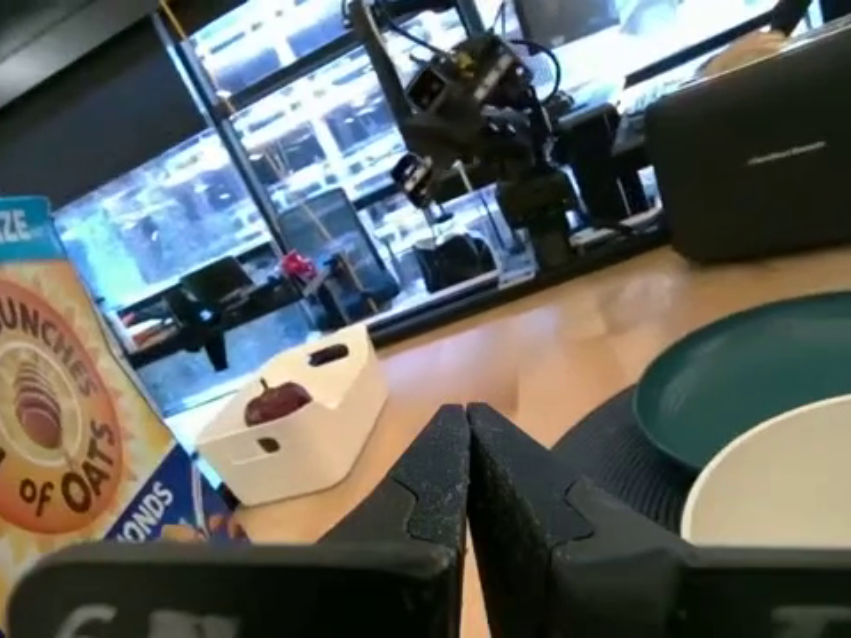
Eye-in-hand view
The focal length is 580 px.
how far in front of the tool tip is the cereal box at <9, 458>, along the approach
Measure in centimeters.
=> Looks like 14.2 cm.
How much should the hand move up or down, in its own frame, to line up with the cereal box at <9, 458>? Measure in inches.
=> It's 4.0 in down in the gripper's frame.
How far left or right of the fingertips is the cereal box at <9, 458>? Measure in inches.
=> Maybe 8.1 in to the left.
